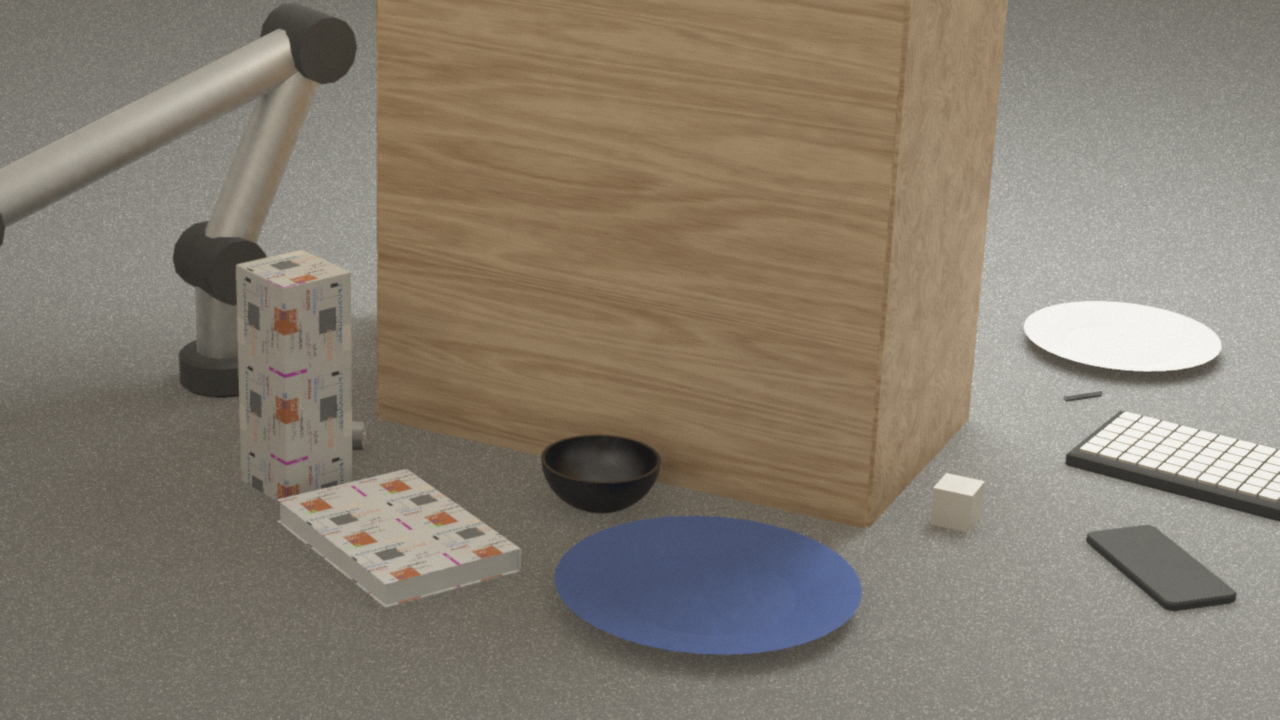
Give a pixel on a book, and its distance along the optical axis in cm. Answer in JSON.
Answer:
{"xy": [398, 537], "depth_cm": 201.5}

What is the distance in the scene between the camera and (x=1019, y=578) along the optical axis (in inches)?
80.08

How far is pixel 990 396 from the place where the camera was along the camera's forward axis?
7.911 ft

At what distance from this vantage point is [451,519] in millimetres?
2051

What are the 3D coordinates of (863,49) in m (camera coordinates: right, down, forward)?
(0.181, -0.252, 1.973)

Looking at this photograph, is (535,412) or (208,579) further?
(535,412)

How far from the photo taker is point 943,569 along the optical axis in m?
2.04

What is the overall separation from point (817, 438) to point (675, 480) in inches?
5.85

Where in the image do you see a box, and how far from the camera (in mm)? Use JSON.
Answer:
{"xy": [294, 374], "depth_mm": 2071}

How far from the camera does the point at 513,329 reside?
2.20 meters

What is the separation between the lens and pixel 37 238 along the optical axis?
2.75 m

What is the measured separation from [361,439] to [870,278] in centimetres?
50.1

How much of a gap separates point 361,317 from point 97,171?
0.42 m

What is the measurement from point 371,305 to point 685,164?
616 millimetres

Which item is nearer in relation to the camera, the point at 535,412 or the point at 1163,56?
the point at 535,412

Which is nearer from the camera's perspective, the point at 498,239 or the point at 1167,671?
the point at 1167,671

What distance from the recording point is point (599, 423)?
7.206 feet

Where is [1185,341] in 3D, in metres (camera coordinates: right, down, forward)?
(0.572, -0.019, 2.553)

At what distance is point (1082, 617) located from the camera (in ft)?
6.47
